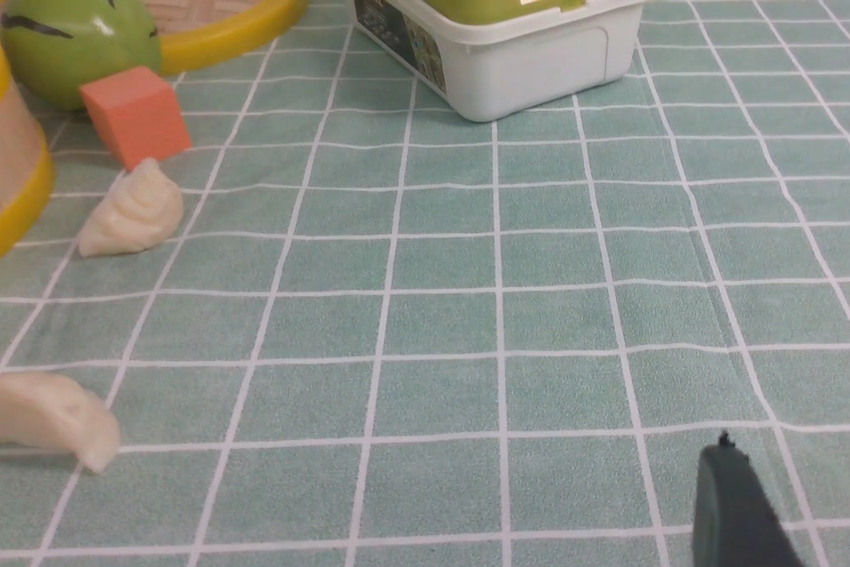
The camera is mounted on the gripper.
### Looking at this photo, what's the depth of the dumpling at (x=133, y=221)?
34.2 cm

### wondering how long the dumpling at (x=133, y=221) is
4.7 cm

